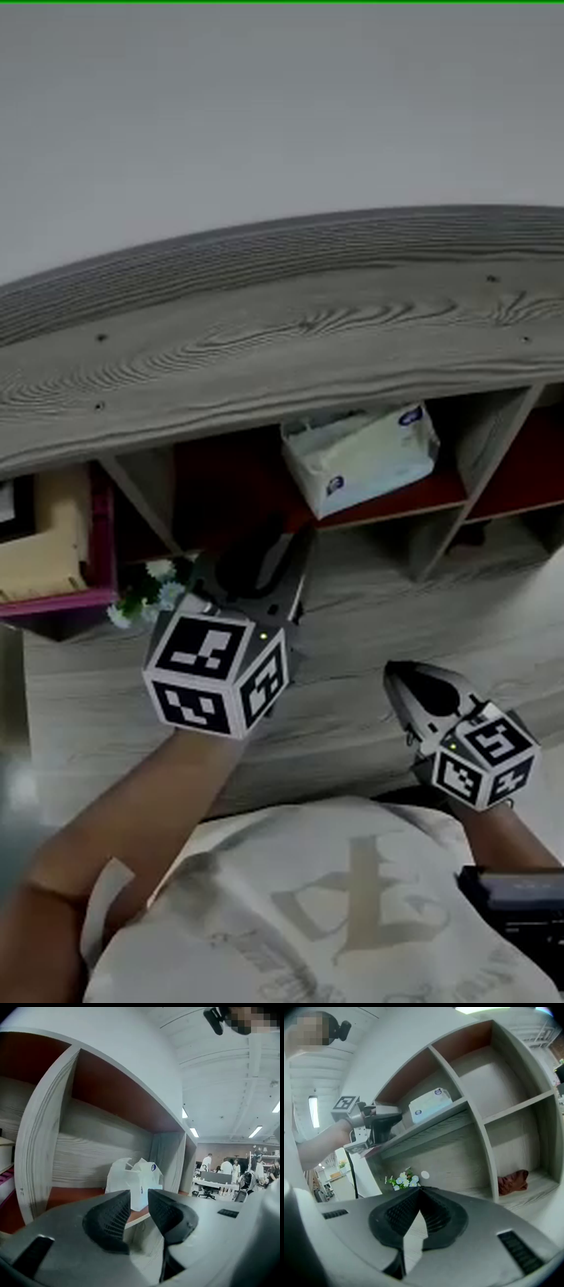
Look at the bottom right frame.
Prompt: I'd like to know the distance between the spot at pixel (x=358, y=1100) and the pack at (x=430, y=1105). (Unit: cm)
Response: 21.2

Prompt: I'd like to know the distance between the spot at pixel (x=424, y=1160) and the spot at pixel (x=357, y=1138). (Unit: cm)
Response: 32.0

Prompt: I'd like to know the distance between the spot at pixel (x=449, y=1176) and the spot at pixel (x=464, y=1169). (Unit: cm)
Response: 8.1

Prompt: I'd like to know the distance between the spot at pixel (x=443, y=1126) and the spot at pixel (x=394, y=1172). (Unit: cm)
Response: 47.4

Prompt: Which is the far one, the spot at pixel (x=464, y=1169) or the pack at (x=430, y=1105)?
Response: spot at pixel (x=464, y=1169)

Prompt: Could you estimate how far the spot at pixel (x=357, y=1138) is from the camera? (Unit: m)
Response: 0.157

